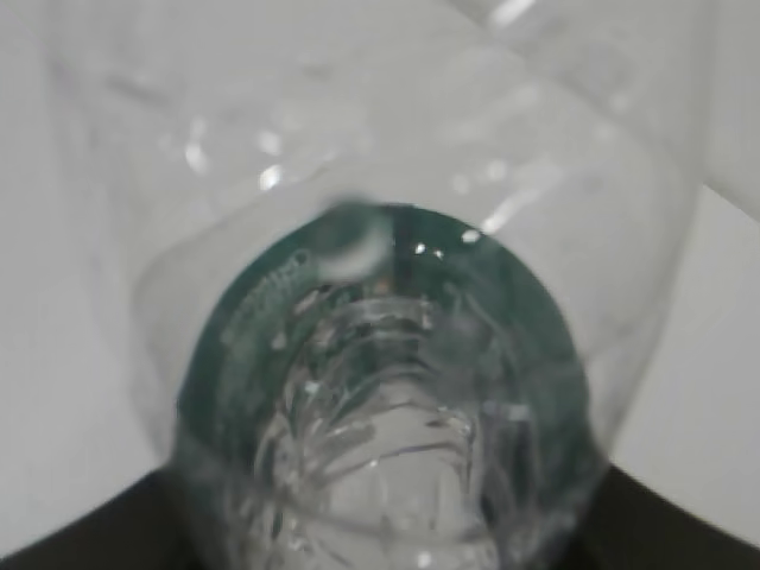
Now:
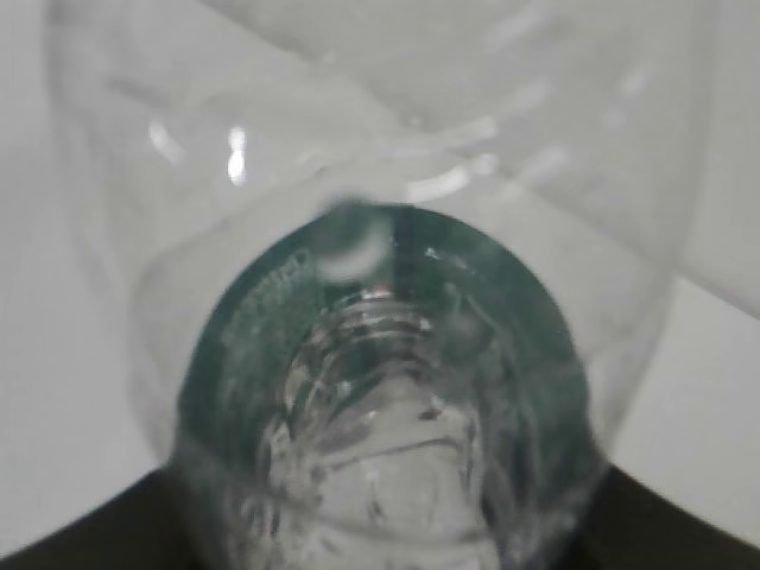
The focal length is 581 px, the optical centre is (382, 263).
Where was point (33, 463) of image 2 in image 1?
out of view
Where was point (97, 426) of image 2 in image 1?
[35, 291]
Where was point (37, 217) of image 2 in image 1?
out of view
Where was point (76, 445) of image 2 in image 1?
[11, 309]
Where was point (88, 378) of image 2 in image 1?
[22, 239]
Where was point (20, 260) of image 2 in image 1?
out of view
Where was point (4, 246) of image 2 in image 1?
out of view
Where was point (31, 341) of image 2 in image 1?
out of view
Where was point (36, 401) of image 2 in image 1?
out of view
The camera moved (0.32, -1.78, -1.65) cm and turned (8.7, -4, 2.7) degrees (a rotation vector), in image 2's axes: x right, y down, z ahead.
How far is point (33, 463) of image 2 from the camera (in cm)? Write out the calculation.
Match in image 1: out of view, so can't triangulate
Depth by eye ≈ 24.0 cm
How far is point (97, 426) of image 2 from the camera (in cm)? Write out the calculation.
Match in image 1: (35, 291)
Lens distortion: small
Without the rotation = (35, 291) rotated by (-8.7, 4, -2.7) degrees = (85, 393)
Shift in y = 393 - 426 = -33 px
Pixels from centre = 393 - 263 = 130 px
Depth = (focal length * move down - pixels from centre * move ahead) / shift = (581 * (-1.78) - 130 * (-1.65)) / (-33) = (-1034.18 - (-214.5)) / (-33) = -819.68 / (-33) = 24.8 cm
